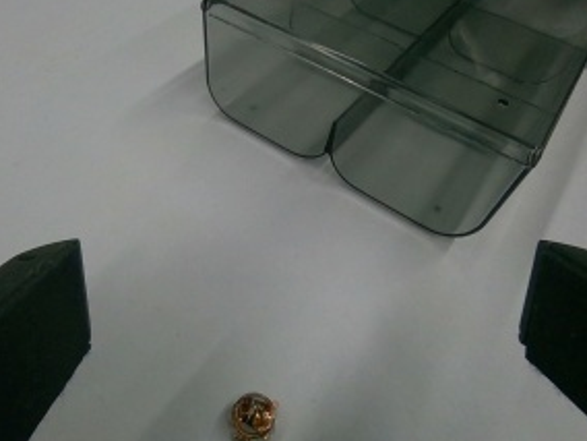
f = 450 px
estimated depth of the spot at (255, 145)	18.8 centimeters.
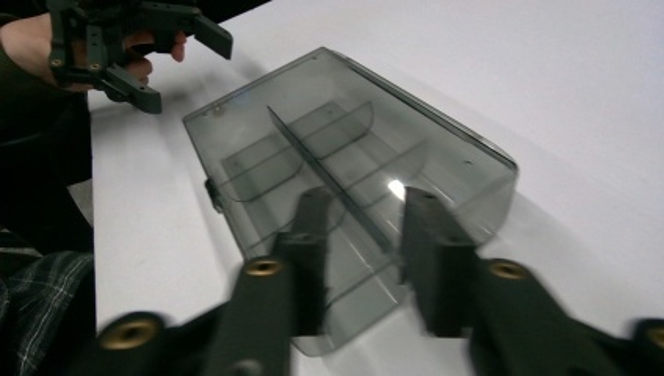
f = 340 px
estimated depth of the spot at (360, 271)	18.6 centimeters.
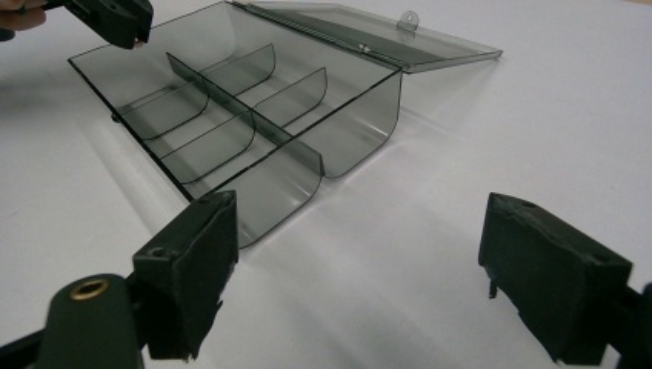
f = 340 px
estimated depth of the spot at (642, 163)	17.2 centimeters.
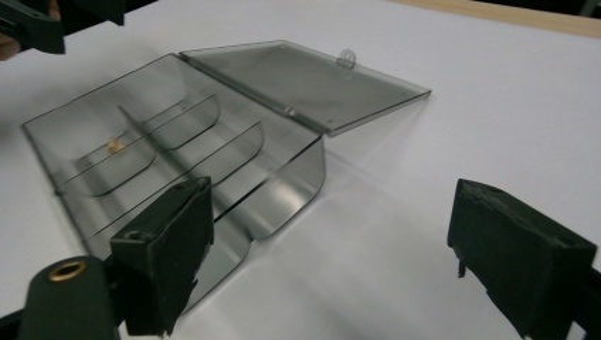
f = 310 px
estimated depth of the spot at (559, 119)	21.4 centimeters.
